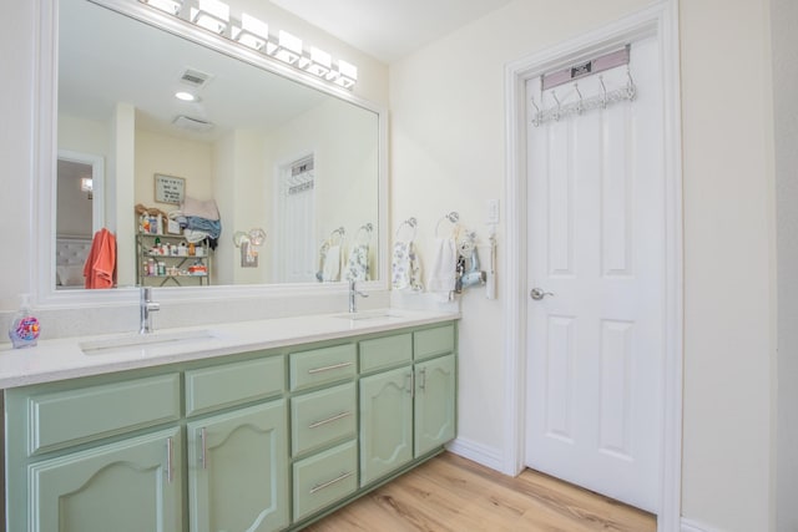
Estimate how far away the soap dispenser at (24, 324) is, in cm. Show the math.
Endpoints: (24, 295), (24, 347)
Physical size ≈ 16.7 cm
Size in the image = 347 - 295 = 52 px
Focal length ≈ 400 px
Distance = focal length * physical size / size in the image = 400 * 16.7 / 52 = 128.5 cm
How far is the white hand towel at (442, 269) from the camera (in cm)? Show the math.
Endpoints: (452, 238), (440, 297)
Physical size ≈ 33.0 cm
Size in the image = sqrt((452 - 440)^2 + (297 - 238)^2) = 60 px
Distance = focal length * physical size / size in the image = 400 * 33.0 / 60 = 220.0 cm
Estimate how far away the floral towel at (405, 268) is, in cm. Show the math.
Endpoints: (409, 241), (409, 289)
Physical size ≈ 28.8 cm
Size in the image = 289 - 241 = 48 px
Distance = focal length * physical size / size in the image = 400 * 28.8 / 48 = 240.0 cm
